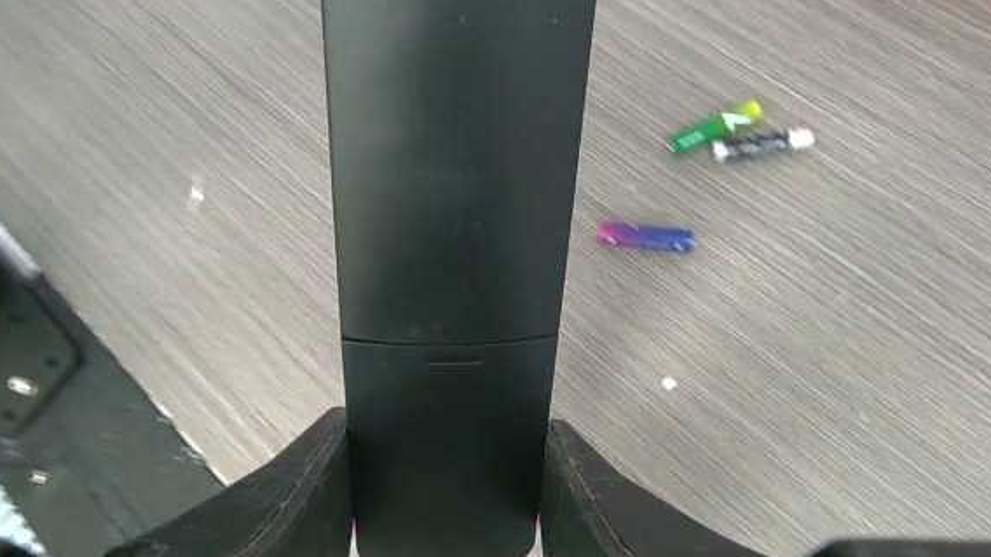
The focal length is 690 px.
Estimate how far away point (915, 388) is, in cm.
28.6
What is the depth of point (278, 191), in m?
0.38
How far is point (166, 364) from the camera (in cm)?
37.9
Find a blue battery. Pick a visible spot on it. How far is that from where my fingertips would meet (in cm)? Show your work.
Where the fingertips would meet: at (447, 429), depth ≈ 14.9 cm
Blue battery: at (653, 238), depth ≈ 31.4 cm
Ahead = object depth − fingertip depth = 31.4 − 14.9 = 16.5 cm
Right of the fingertips ≈ 9.2 cm
Down from the fingertips ≈ -6.8 cm
Total distance = √(ahead² + right² + down²) = √(16.5² + 9.2² + (-6.8)²) = 20.1 cm
